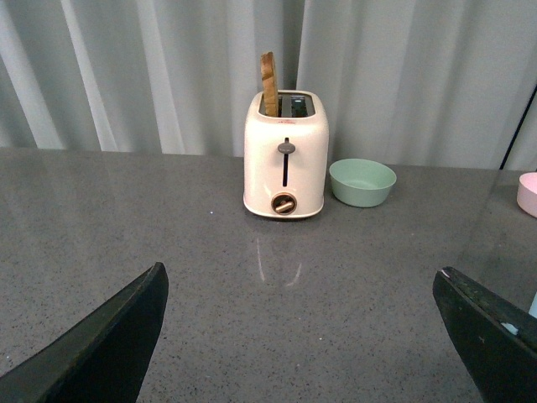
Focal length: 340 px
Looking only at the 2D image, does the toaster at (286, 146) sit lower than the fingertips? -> No.
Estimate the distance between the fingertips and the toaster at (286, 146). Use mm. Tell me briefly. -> My estimate: 371 millimeters.
